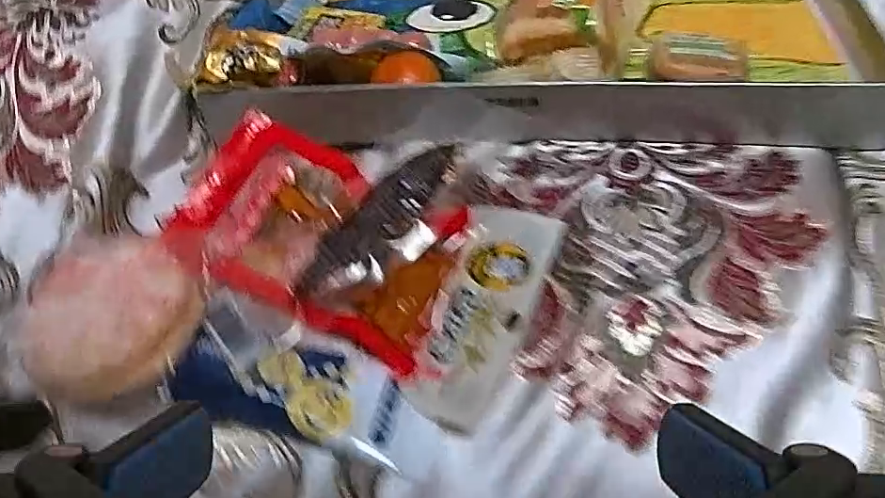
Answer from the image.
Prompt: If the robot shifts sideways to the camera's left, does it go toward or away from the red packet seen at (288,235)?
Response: toward

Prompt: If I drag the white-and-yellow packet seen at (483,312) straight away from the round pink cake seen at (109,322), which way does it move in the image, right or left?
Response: right

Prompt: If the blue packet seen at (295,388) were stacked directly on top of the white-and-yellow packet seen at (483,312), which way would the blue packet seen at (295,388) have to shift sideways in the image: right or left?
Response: right

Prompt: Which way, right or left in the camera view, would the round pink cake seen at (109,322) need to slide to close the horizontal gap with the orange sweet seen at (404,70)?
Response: right

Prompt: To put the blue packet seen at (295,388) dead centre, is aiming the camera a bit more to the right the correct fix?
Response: no

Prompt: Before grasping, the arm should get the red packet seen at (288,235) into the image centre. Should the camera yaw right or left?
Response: left

